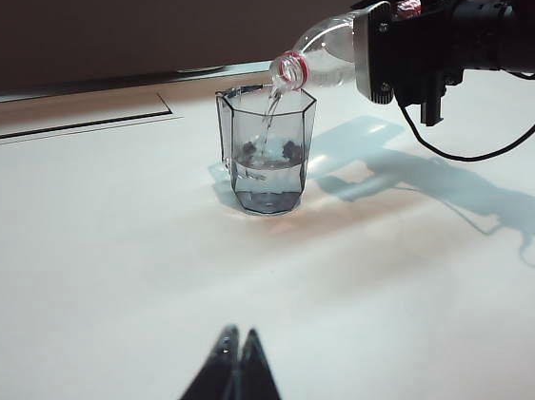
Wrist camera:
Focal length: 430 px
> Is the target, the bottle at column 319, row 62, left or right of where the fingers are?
Confirmed: right.
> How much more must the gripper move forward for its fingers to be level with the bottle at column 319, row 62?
The bottle at column 319, row 62 is 31.1 centimetres ahead.
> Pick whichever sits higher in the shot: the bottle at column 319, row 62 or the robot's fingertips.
In the shot, the bottle at column 319, row 62 appears higher than the robot's fingertips.
